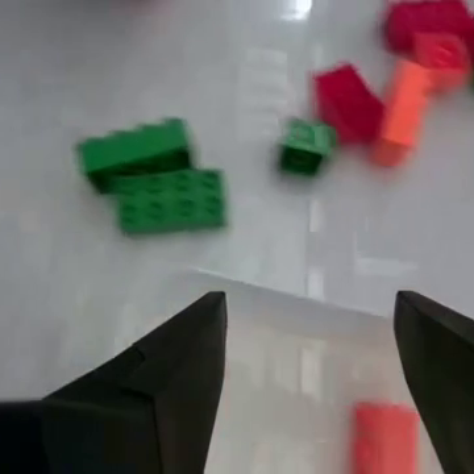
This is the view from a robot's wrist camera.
### Please say which is farther from the gripper's fingertips: the green block near (169, 202) or the orange block near (411, 79).
A: the orange block
B: the green block
A

### Would the fingertips move past the orange brick near (440, 48) with the gripper advancing 20 inches?
A: Yes
B: No
A

### To place the orange brick near (440, 48) at the green brick near (308, 144), which direction across the image would it travel, left or right?
A: left
B: right
A

### Compared with the orange brick near (440, 48), is the green brick near (308, 144) down or up in the picture?
A: up
B: down
B

